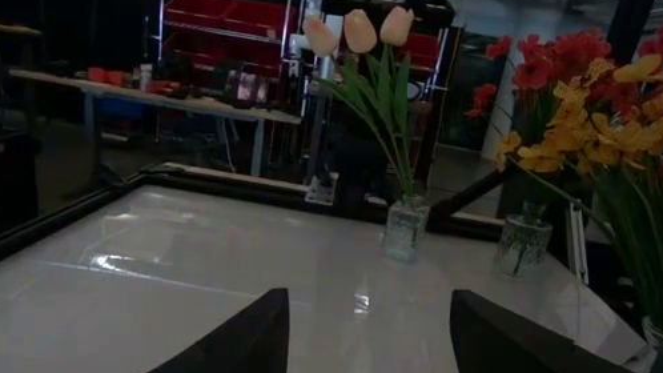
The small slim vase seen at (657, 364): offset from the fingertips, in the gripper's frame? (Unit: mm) The gripper should go 228 millimeters right, 142 millimeters down and 170 millimeters forward.
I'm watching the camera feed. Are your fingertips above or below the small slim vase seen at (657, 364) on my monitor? The fingertips appear above the small slim vase seen at (657, 364) in the image.
